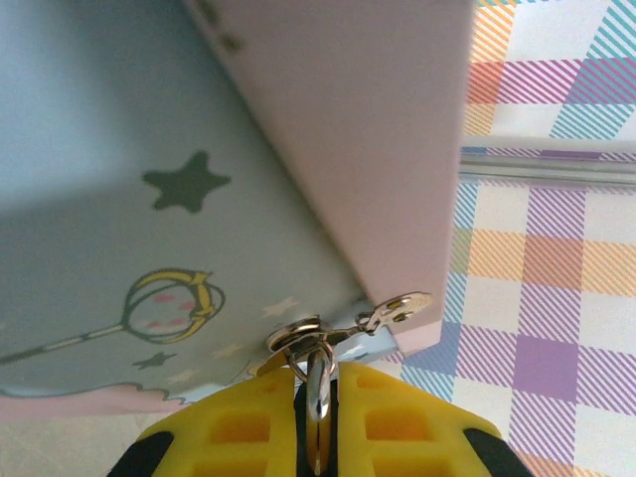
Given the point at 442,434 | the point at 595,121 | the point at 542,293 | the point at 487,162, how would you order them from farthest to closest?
the point at 487,162, the point at 542,293, the point at 595,121, the point at 442,434

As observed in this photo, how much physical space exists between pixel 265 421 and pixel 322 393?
11mm

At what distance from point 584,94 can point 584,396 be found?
1.462 ft

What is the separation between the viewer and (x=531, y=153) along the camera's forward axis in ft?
2.255

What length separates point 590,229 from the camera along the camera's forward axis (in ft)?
2.178

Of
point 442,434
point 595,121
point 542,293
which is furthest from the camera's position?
point 542,293

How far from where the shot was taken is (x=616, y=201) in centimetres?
66.6

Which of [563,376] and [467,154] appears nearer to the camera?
[563,376]

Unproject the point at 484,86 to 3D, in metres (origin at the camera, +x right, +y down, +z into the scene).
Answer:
(0.246, -0.218, 0.552)

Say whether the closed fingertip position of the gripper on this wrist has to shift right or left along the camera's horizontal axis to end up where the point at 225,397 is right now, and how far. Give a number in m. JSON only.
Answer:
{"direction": "left", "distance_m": 0.017}

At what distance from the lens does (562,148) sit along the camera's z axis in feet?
2.150

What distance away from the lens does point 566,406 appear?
59.6 centimetres

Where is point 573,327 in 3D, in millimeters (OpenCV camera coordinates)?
(424, 142, 626)

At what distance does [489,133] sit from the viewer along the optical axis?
657 millimetres

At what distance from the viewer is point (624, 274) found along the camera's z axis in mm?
628

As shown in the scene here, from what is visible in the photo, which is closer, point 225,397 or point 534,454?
point 225,397

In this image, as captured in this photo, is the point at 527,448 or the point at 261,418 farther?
the point at 527,448

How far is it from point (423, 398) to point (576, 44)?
547 millimetres

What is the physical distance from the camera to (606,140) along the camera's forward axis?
612 millimetres

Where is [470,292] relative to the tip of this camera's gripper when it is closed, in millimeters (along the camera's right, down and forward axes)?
(279, 58, 595)

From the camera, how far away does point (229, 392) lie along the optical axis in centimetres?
7.6

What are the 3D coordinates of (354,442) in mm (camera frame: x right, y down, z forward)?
(6, 31, 60)

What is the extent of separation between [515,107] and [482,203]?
199 millimetres

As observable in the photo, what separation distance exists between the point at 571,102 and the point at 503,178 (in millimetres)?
194

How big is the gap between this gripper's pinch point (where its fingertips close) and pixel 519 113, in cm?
63.6

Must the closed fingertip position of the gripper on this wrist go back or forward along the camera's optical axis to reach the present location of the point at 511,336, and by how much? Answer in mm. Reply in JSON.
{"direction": "forward", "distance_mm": 555}

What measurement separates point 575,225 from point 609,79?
26.3 centimetres
